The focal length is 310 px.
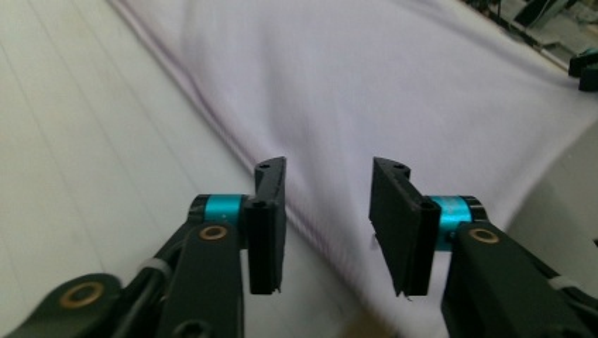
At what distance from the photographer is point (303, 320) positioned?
10.7 cm

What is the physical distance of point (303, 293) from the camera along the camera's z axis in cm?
11.3

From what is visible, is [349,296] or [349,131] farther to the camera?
[349,131]

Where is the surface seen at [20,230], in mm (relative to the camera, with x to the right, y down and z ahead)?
(-89, 20, 97)

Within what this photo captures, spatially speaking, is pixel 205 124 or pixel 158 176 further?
pixel 205 124

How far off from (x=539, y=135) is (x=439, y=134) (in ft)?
0.375

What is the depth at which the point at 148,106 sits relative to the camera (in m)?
0.146

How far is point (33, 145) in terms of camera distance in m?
0.116

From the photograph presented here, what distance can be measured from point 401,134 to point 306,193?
0.092 m

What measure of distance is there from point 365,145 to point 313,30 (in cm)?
12.2

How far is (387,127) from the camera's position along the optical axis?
190 mm

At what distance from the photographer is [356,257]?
111 mm

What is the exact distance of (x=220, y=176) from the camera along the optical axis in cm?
13.4

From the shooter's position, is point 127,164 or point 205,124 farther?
point 205,124

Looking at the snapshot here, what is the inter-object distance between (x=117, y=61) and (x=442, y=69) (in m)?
0.252

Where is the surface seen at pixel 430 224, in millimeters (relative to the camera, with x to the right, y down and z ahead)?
(31, 13, 71)

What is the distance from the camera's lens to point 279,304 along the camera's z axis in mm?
108
